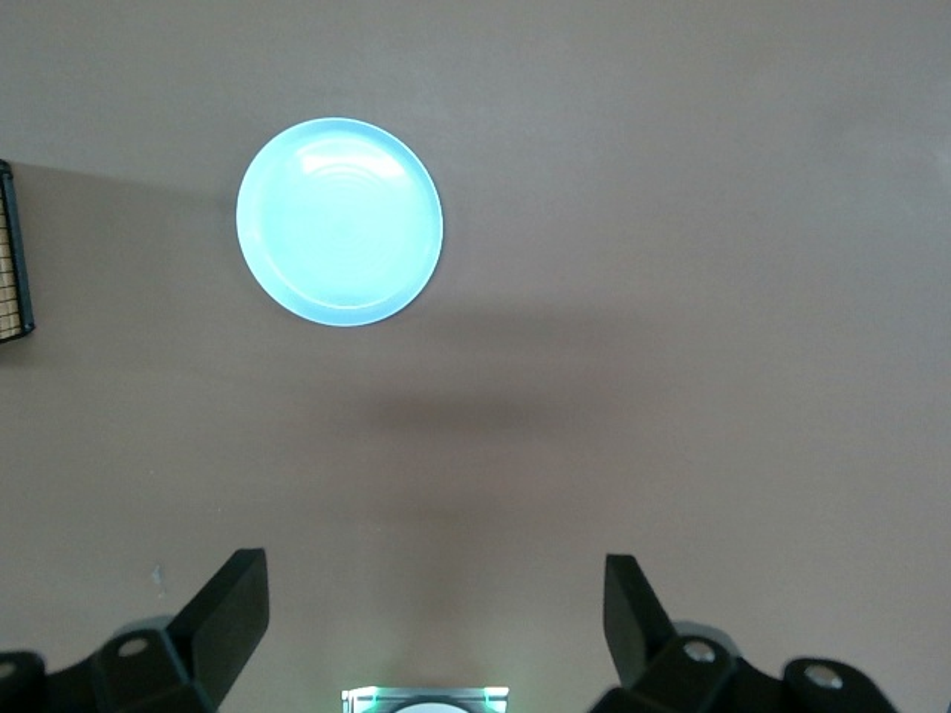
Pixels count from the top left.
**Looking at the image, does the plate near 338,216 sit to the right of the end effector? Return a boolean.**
false

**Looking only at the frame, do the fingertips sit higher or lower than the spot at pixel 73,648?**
higher

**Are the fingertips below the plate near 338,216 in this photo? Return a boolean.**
true

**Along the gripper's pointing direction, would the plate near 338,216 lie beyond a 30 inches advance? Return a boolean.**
false

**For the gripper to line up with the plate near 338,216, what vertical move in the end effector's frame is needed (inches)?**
5.8 up

